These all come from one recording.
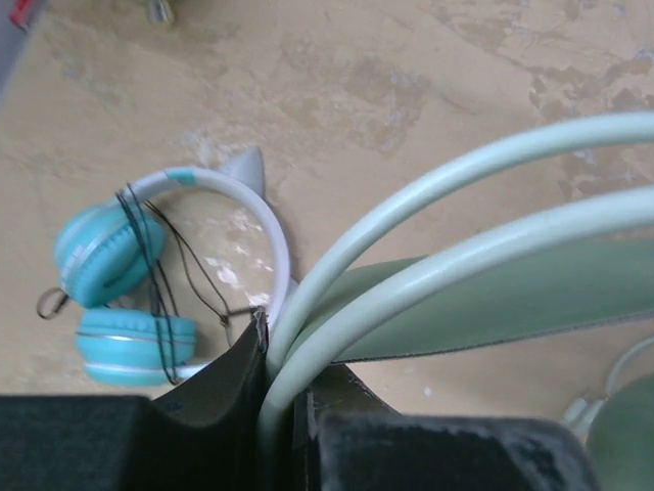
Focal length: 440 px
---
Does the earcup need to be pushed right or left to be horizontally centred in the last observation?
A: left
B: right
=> B
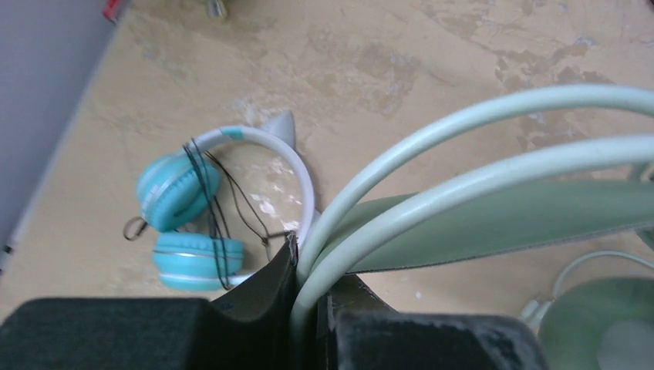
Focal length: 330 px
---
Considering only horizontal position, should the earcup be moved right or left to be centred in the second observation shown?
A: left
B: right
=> B
